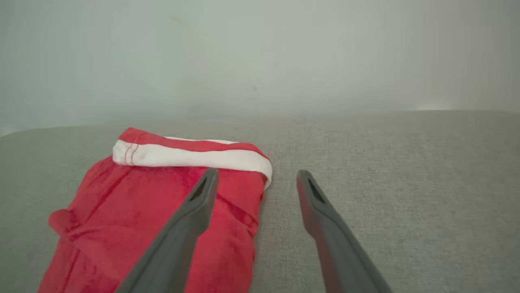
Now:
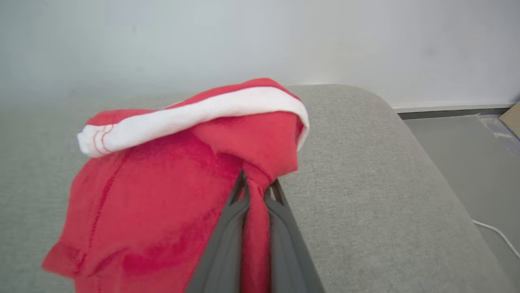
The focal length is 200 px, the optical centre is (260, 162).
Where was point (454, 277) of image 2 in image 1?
out of view
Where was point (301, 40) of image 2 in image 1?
[451, 30]
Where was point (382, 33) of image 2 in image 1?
out of view
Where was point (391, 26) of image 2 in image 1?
out of view
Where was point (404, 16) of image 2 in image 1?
out of view
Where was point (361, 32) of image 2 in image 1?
out of view
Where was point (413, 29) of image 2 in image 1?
out of view
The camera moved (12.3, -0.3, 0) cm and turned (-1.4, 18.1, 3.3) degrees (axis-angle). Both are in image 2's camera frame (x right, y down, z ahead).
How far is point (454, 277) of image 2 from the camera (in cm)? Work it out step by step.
Same point in image 1: out of view, so can't triangulate
Estimated depth ≈ 15.2 cm
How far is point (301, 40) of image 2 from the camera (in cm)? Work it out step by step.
Same point in image 1: (451, 30)
Lens distortion: too large to triangulate
Estimated depth ≈ 42.6 cm
